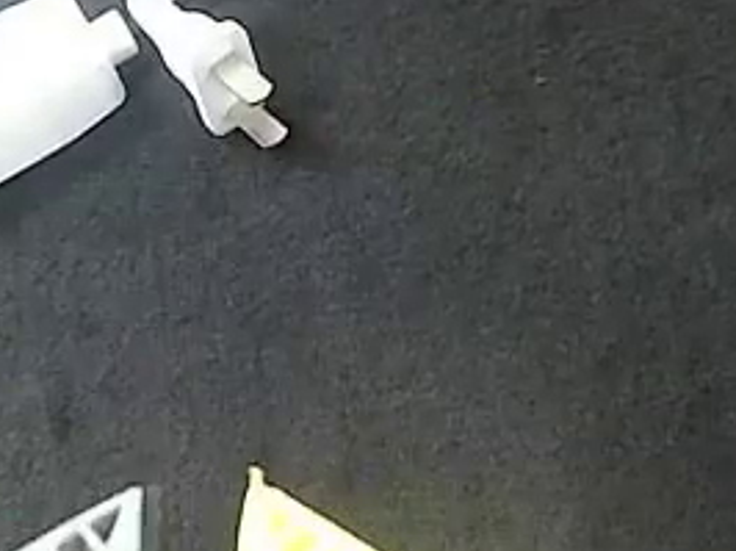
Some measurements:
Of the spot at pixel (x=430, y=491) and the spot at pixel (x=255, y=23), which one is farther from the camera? The spot at pixel (x=255, y=23).
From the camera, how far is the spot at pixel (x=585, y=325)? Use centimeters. 23.9 cm.
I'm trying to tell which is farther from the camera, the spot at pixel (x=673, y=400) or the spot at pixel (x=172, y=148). The spot at pixel (x=172, y=148).
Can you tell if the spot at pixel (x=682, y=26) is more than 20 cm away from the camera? Yep.
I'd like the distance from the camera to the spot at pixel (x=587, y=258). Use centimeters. 24.5 cm.
